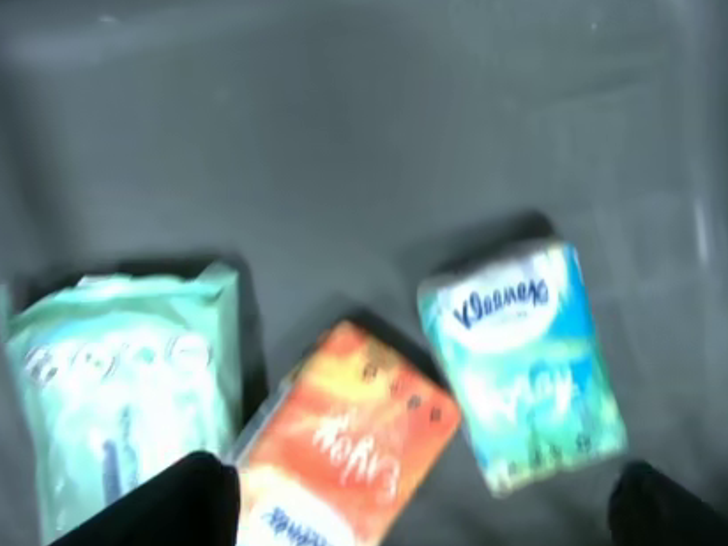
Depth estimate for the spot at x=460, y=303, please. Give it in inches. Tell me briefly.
7.0 inches or so.
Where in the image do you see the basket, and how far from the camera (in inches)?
x=382, y=108, 7.6 inches
